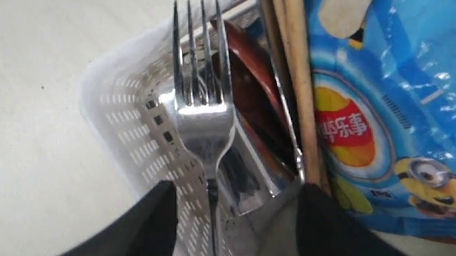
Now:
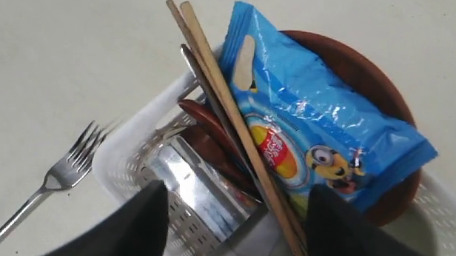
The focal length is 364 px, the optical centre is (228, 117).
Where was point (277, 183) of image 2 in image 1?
[324, 159]
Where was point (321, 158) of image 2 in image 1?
[425, 175]
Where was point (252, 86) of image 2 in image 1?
[355, 37]
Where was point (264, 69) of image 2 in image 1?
[392, 16]
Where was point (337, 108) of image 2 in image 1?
out of view
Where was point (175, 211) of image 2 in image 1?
[180, 158]
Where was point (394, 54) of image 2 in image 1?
out of view
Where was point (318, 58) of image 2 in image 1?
out of view
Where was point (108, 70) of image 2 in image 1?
out of view
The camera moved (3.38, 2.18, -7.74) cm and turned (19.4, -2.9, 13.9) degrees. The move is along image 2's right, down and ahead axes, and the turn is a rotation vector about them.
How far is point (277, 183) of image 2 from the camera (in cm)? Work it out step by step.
Match in image 1: (324, 159)
Lens distortion: small
With the camera's turn undone = (324, 159) rotated by (-19.4, 2.9, -13.9) degrees = (378, 264)
Parallax in x = 378 - 277 = 101 px
Pixels from centre = 378 - 228 = 150 px
Depth = (focal length * move right - pixels from centre * move ahead) / parallax = (364 * 3.38 - 150 * (-7.74)) / 101 = (1230.32 - (-1161)) / 101 = 2391.32 / 101 = 23.7 cm
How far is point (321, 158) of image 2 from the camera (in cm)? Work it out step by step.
Match in image 1: (425, 175)
Lens distortion: small
With the camera's turn undone = (425, 175) rotated by (-19.4, 2.9, -13.9) degrees = (496, 255)
Parallax in x = 496 - 321 = 175 px
Pixels from centre = 496 - 228 = 268 px
Depth = (focal length * move right - pixels from centre * move ahead) / parallax = (364 * 3.38 - 268 * (-7.74)) / 175 = (1230.32 - (-2074.32)) / 175 = 3304.64 / 175 = 18.9 cm
